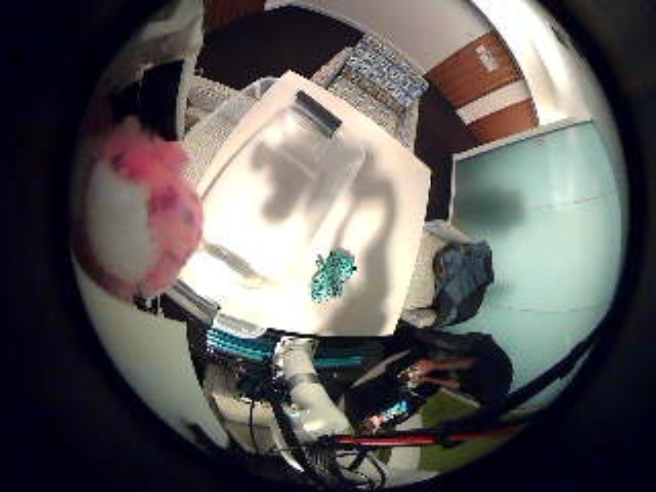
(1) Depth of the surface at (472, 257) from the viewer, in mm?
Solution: 1108
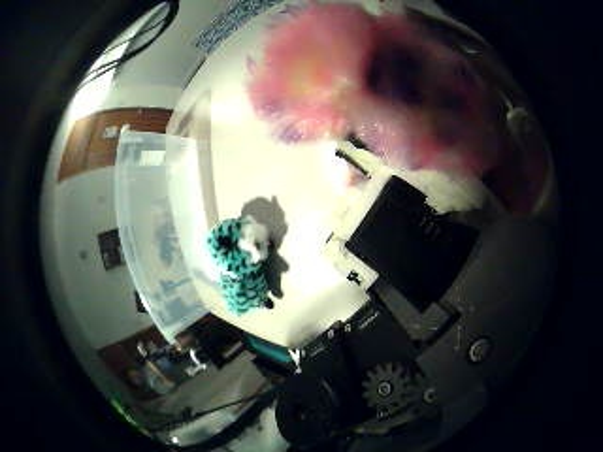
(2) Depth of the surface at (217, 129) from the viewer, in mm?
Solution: 213
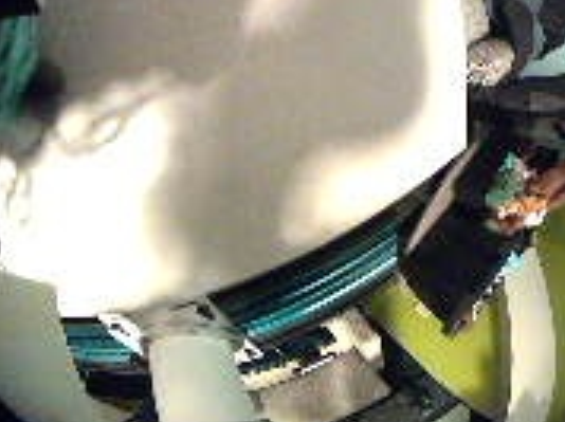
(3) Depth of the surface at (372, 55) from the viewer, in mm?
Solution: 129
